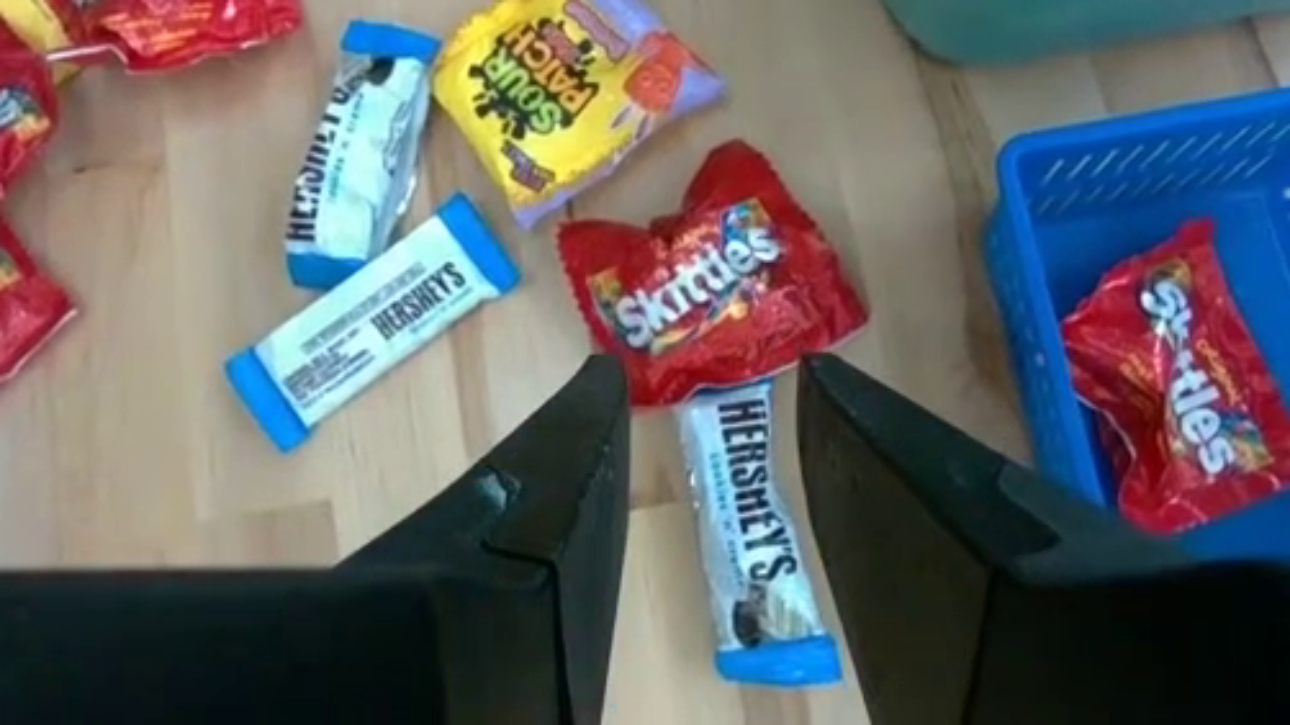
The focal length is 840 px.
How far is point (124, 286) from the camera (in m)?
0.27
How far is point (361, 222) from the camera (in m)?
0.26
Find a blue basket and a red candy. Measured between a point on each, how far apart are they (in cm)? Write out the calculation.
Blue basket: pixel (1044, 186), depth ≈ 23.0 cm
Red candy: pixel (1185, 389), depth ≈ 23.5 cm
Difference across the image ≈ 7.1 cm
Depth difference = 23.5 - 23.0 = 0.5 cm
Straight-line distance = √(difference across the image² + depth difference²) = √(7.1² + 0.5²) = 7.1 cm
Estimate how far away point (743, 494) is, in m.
0.24
